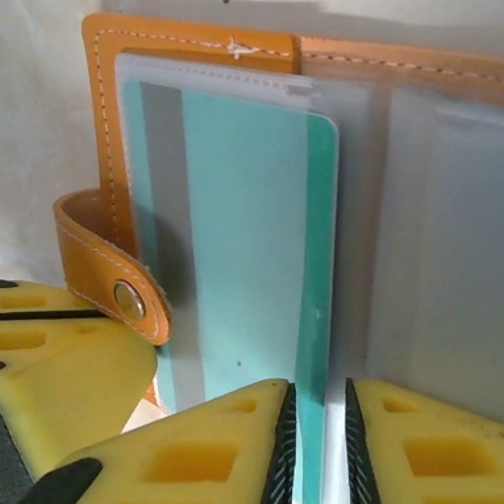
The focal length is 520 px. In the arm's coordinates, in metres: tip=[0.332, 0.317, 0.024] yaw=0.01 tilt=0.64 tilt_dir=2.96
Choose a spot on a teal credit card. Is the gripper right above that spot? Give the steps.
Teal credit card: at (232, 175)
Going straight down, the gripper lands at: (335, 391)
Offset right in the image: about -0.023 m
Offset up in the image: about 0.038 m
Image right, in the arm's axes = (cos(yaw), sin(yaw)) = (cos(0.01), sin(0.01)) = (1.000, 0.010)
Image up, in the arm's axes = (-sin(yaw), cos(yaw)) = (-0.010, 1.000)
Move = offset right * image right + offset up * image up = -0.023 * (1.000, 0.010) + 0.038 * (-0.010, 1.000) = (-0.023, 0.038) m
Goal = tip + move = (0.332, 0.317) + (-0.023, 0.038) = (0.309, 0.355) m
Length of the move = sqrt((-0.023)^2 + 0.038^2) = 0.044 m
Lined up (within 0.02 m)? 0.044 >= 0.02, so no
